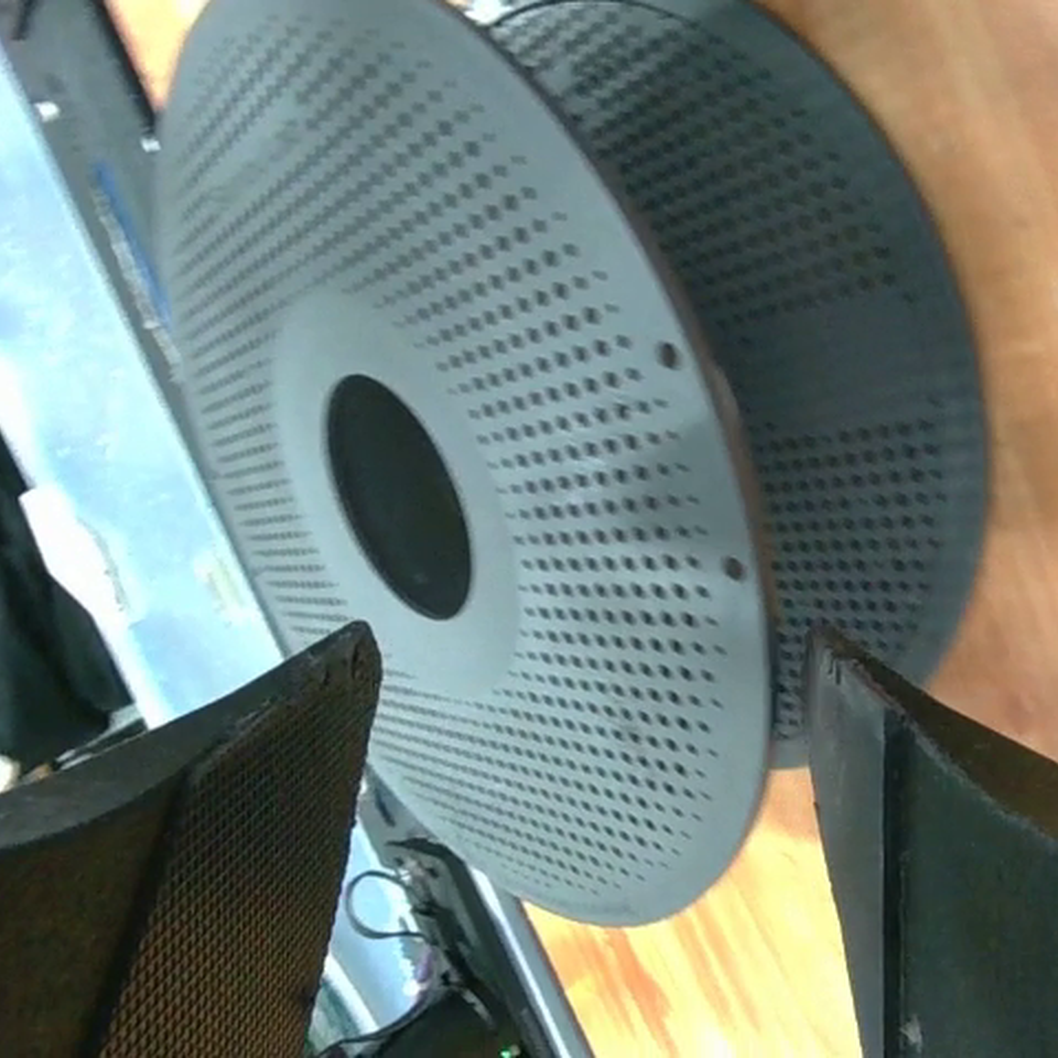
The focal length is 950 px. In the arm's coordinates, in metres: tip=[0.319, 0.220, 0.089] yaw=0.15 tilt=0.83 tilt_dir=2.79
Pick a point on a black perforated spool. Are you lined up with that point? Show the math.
Black perforated spool: at (739, 144)
Spot straight below the gripper: (627, 627)
Error right in the image ≈ -0.029 m (as if seen from straight overhead; perspective puts the point's pixel right of the landing spot)
Error up in the image ≈ 0.066 m
Image right, in the arm's axes = (cos(yaw), sin(yaw)) = (cos(0.15), sin(0.15)) = (0.989, 0.149)
Image up, in the arm's axes = (-sin(yaw), cos(yaw)) = (-0.149, 0.989)
Move = error right × image right + error up × image up = -0.029 × (0.989, 0.149) + 0.066 × (-0.149, 0.989) = (-0.039, 0.061) m
Target = tip + move = (0.319, 0.220) + (-0.039, 0.061) = (0.280, 0.281) m
Distance to move = √((-0.039)² + 0.061²) = 0.072 m
Lined up (within 0.02 m)? 0.072 ≥ 0.02, so no
